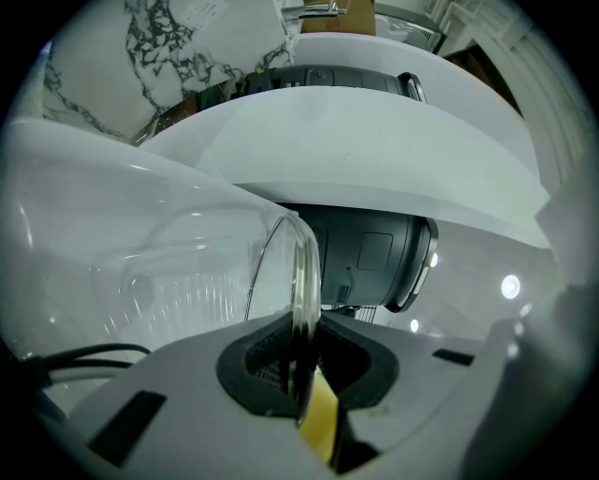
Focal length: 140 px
Could you estimate how far point (370, 282) is from the camera (cm)? Round it. Digits only. 56
What distance separates point (250, 172) from the camera (cm)? Round it. Digits only. 23
What's the camera's distance to point (379, 136) (cm)? Round it. Digits only. 19
Between point (393, 139) and point (245, 112), what's closest to the camera? point (393, 139)
Determine whether point (331, 160) is located at a distance greater than 9.2cm from the camera. yes
